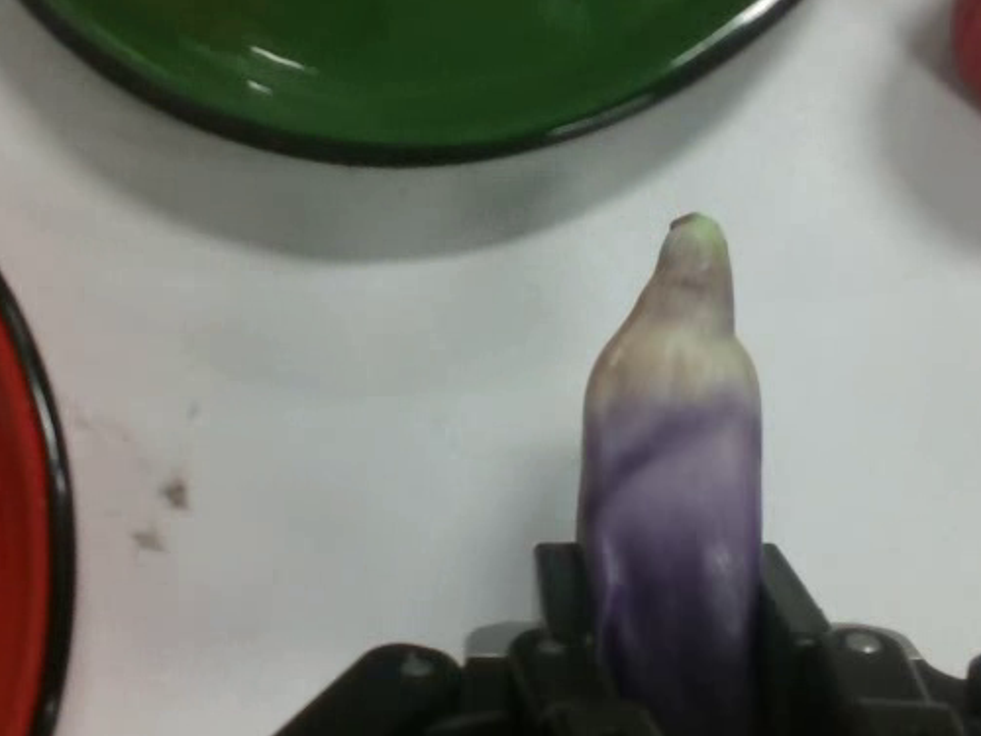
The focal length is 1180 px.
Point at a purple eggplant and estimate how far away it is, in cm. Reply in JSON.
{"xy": [671, 415], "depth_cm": 15.8}
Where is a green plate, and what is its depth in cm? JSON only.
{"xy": [379, 44], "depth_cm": 25.9}
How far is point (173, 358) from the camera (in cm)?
25.4
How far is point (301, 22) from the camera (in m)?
0.261
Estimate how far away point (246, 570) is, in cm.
24.6
